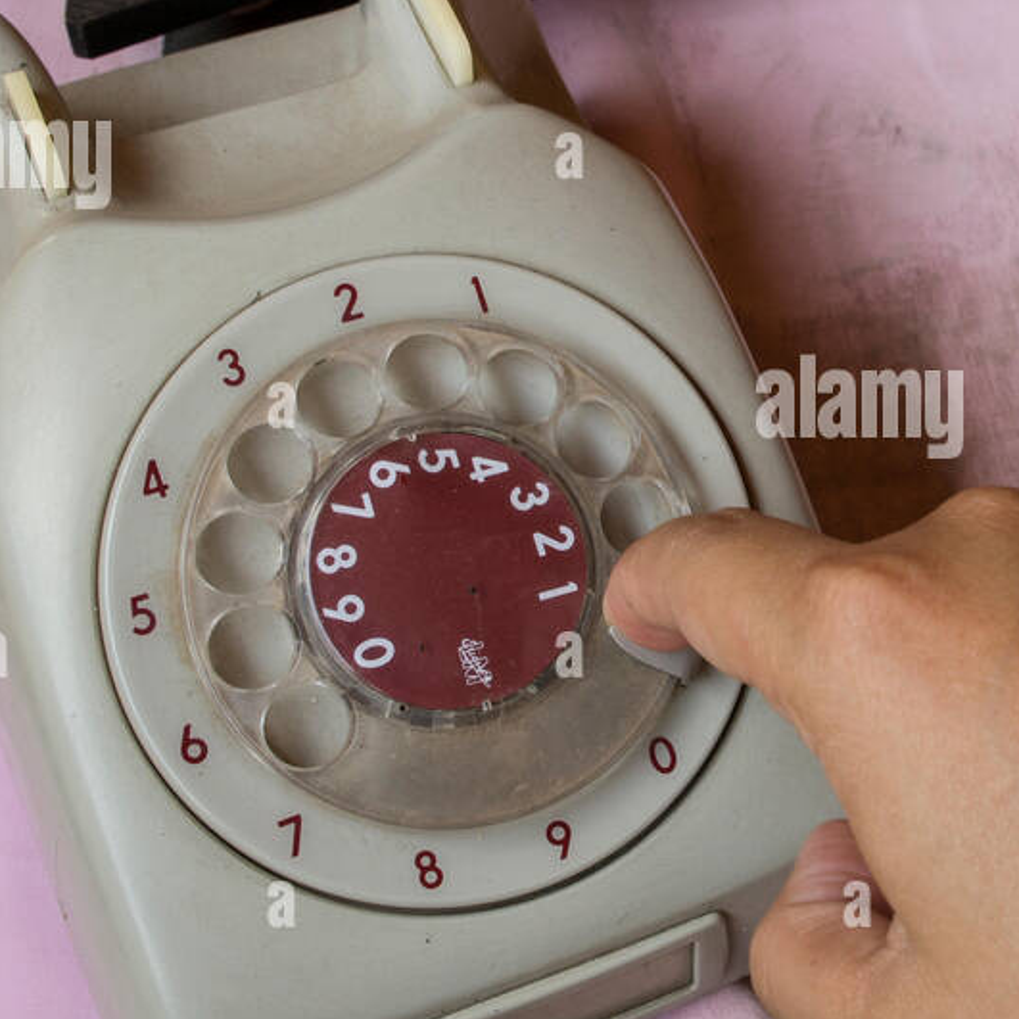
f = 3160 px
Input: More than 0.099 m wide: is that true of the red dial center?
Output: no
